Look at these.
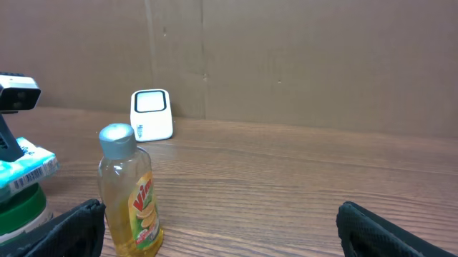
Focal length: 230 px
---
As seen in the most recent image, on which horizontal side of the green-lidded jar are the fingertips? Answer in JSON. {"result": "right"}
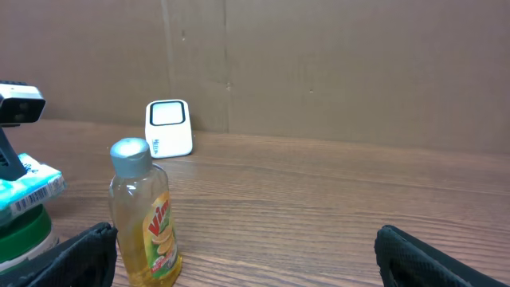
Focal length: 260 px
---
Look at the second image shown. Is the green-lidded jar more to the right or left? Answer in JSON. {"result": "left"}
